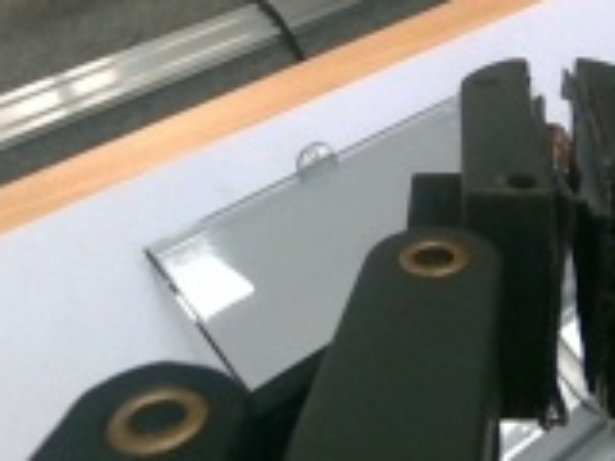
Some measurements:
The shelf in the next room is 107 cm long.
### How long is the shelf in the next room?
107 cm

### how far is it the point at column 297, row 251 to point column 578, row 197
Measure in m. Reply in plain English.
0.308 m

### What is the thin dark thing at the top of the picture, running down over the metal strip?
It looks like a black cable.

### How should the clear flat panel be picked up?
Hold it gently by its edges so it doesn't get scratched or smudged.

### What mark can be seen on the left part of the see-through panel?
There is a bright white patch of reflected light on it.

### What distance separates the point at column 297, row 251 from the camera? Measure in m. Reply in plain English.
Roughly 0.401 m from the viewpoint.

### What distance separates point column 578, row 197 from the camera? Measure in m. Reply in plain English.
About 0.096 m from the camera.

